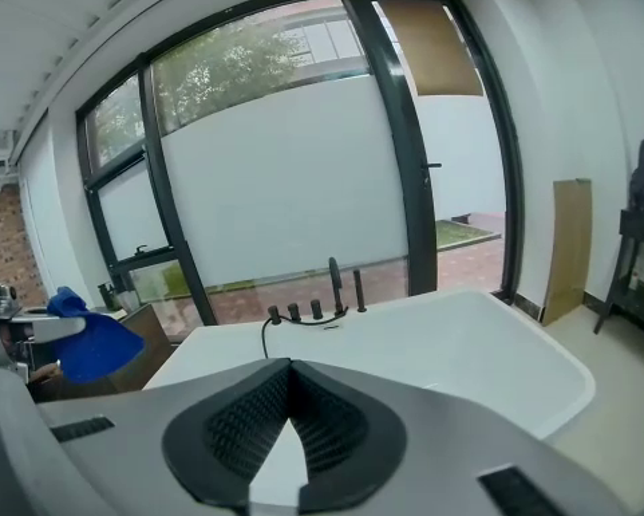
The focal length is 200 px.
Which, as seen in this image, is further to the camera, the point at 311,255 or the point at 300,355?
the point at 311,255

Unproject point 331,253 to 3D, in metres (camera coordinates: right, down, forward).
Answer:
(0.059, -0.025, 1.272)

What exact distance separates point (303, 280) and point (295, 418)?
4.083 ft

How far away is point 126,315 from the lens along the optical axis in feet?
2.415

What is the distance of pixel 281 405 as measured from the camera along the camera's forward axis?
9.1cm

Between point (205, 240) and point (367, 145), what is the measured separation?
1.209m

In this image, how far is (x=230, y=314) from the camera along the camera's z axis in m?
1.424

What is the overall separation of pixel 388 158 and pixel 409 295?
876 mm

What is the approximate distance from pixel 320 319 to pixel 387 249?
667 mm

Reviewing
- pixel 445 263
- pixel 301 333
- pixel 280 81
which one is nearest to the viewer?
pixel 301 333

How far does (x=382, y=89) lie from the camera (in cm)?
100.3

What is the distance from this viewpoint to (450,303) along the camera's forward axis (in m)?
0.781

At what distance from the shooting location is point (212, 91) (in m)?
0.990

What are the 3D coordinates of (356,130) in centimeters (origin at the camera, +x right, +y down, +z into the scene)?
(21.8, -73.8, 108.2)

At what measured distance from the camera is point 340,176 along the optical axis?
115.1cm

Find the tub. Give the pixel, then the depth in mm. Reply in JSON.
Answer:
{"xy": [433, 334], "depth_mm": 793}

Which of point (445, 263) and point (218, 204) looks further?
point (445, 263)

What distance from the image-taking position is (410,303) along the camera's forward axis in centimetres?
80.0
